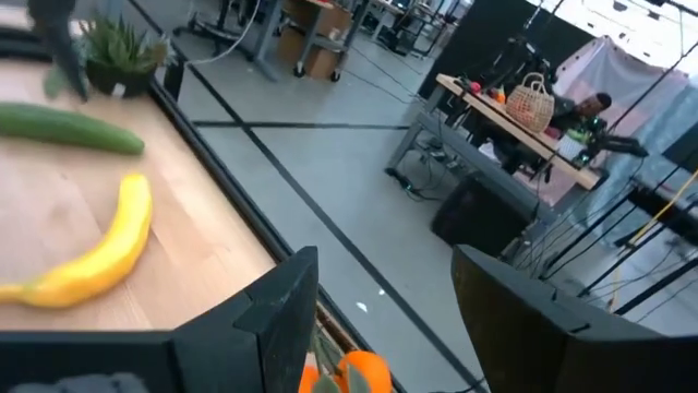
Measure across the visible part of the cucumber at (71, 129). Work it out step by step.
Physical size ≈ 4.1 cm
Edge pixels: (69, 144), (74, 111)
Size in pixels = √((74 - 69)² + (144 - 111)²) = 33 px
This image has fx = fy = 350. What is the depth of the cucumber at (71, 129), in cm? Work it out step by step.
Distance from the camera = focal length · physical size / size in pixels = 350 · 4.1 / 33 = 43.5 cm
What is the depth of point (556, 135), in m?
2.441
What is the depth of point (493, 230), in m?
2.218
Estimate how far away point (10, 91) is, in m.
0.454
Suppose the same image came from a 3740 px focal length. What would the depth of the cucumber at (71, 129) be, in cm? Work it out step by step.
Distance from the camera = focal length · physical size / size in pixels = 3740 · 4.1 / 33 = 464.7 cm
